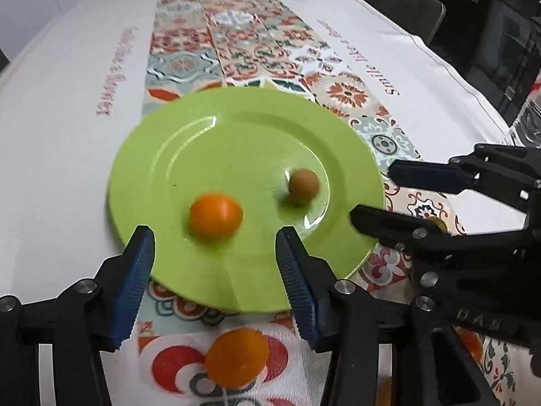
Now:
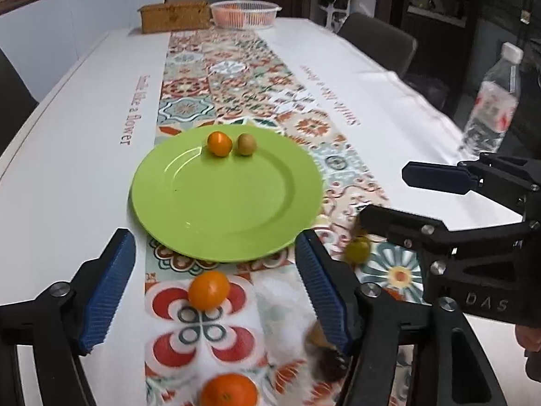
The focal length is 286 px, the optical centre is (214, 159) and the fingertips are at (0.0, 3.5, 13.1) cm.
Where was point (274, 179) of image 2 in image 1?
[313, 167]
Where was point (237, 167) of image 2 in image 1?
[261, 149]
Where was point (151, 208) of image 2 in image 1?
[140, 213]
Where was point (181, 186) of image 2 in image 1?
[182, 178]
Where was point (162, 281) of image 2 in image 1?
[162, 335]
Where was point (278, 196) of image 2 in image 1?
[322, 191]
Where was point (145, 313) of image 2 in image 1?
[140, 383]
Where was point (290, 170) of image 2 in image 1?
[332, 153]
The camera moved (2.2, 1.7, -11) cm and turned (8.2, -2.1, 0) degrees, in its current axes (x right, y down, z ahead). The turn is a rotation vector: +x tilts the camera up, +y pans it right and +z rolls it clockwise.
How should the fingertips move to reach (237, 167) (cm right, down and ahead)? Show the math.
Same point in image 1: (261, 149)
Lens distortion: small
With the camera's turn undone = (261, 149) rotated by (-8.2, 2.1, 0) degrees = (272, 190)
Parallax in x = 272 − 237 = 35 px
Pixels from centre = 272 − 214 = 58 px
Depth = (focal length × move right − pixels from centre × move ahead) / parallax = (286 × 2.2 − 58 × (-11)) / 35 = (629.2 − (-638)) / 35 = 1267.2 / 35 = 36.2 cm
Right of the camera = (x − centre x) × depth / focal length = (237 − 214) × 36.2 / 286 = 2.9 cm
Down from the camera = (y − centre y) × depth / focal length = (167 − 159) × 36.2 / 286 = 1.0 cm
Offset = (right, down, depth) − fingertips = (2.9, 1.0, 36.2) − (0.0, 3.5, 13.1) = (2.9, -2.5, 23.1) cm
Is that point where the fingertips would close? no
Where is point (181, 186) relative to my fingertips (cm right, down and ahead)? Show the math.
Same point in image 1: (182, 178)
Lens distortion: small
With the camera's turn undone = (182, 178) rotated by (-8.2, 2.1, 0) degrees = (192, 220)
Parallax in y = 220 − 186 = 34 px
Pixels from centre = 220 − 159 = 61 px
Depth = (focal length × move down − pixels from centre × move ahead) / parallax = (286 × 1.7 − 61 × (-11)) / 34 = (486.2 − (-671)) / 34 = 1157.2 / 34 = 34.0 cm
Right of the camera = (x − centre x) × depth / focal length = (181 − 214) × 34.0 / 286 = -3.9 cm
Down from the camera = (y − centre y) × depth / focal length = (186 − 159) × 34.0 / 286 = 3.2 cm
Offset = (right, down, depth) − fingertips = (-3.9, 3.2, 34.0) − (0.0, 3.5, 13.1) = (-3.9, -0.3, 20.9) cm
Is that point where the fingertips would close? no
